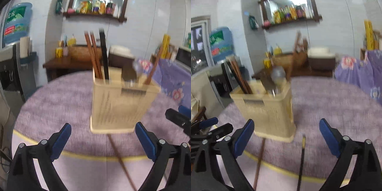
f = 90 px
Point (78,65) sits 0.716 m from the camera.
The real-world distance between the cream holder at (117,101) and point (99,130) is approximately 0.112 m.
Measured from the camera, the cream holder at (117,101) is 0.166 m away.
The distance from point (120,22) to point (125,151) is 1.255 m.
